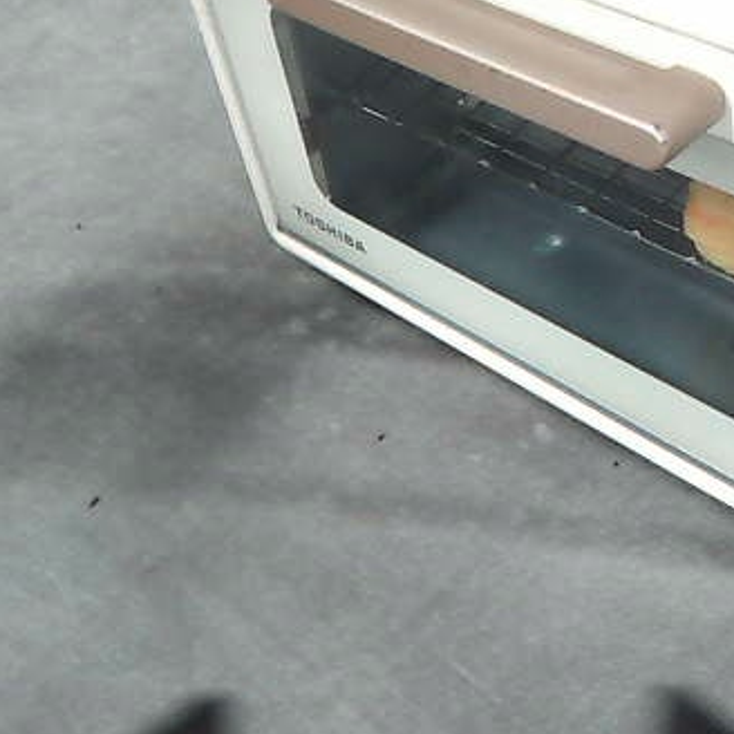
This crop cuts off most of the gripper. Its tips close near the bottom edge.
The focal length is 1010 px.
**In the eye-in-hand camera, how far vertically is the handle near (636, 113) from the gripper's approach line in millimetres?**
Up 67 mm.

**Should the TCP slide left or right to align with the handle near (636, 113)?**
Right.

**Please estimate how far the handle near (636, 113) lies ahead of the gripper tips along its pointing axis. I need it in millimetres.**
141 mm.

